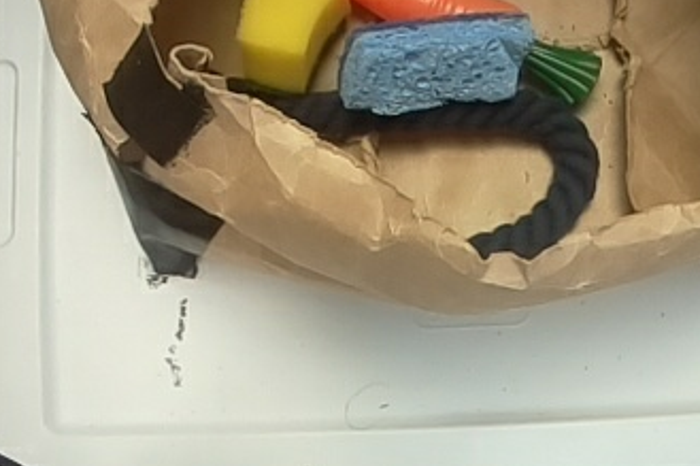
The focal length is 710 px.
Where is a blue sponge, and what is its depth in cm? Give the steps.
Position in the image: (409, 64)
Opposite edges: (341, 74), (523, 55)
Size in the image = sqrt((523 - 341)^2 + (74 - 55)^2) = 183 px
True size ≈ 6.8 cm
Depth = focal length * true size / size in the image = 710 * 6.8 / 183 = 26.4 cm
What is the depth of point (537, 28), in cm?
30.4
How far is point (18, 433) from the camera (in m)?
0.29
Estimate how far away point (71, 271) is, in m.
0.30
